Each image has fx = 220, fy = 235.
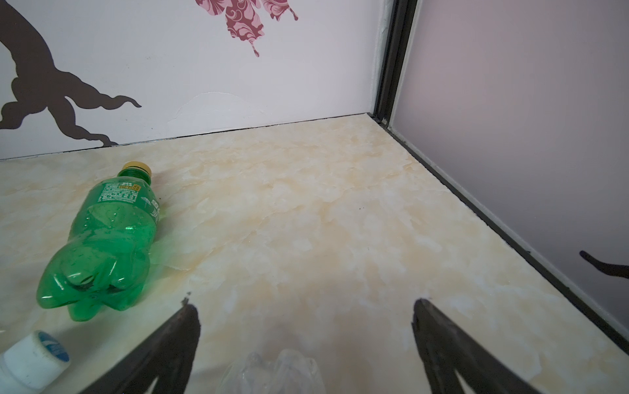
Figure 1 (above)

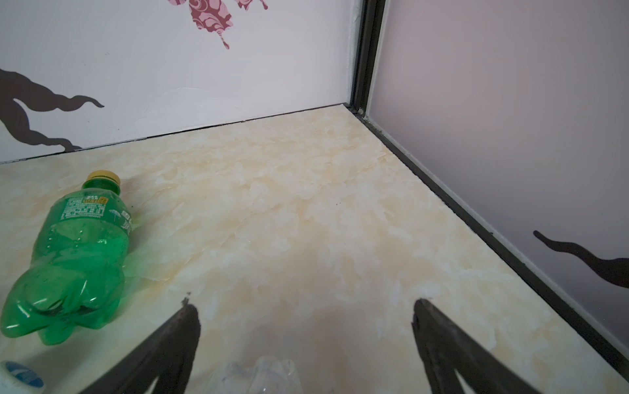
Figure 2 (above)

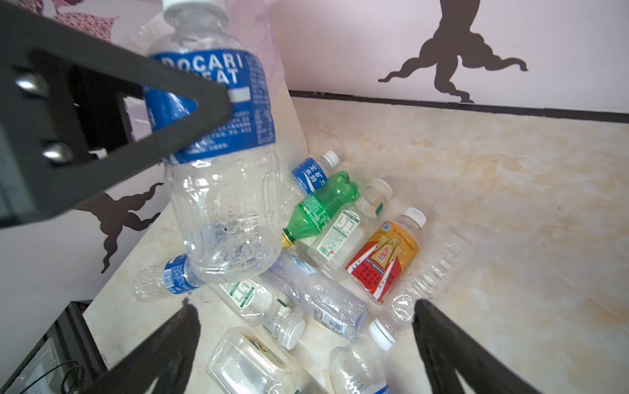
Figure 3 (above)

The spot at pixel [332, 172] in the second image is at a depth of 32 cm.
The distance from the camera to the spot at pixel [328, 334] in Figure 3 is 32 cm.
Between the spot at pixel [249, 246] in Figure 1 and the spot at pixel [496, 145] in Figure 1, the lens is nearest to the spot at pixel [249, 246] in Figure 1.
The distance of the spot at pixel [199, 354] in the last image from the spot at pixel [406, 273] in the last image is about 35 cm.
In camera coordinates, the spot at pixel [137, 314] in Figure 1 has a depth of 18 cm.
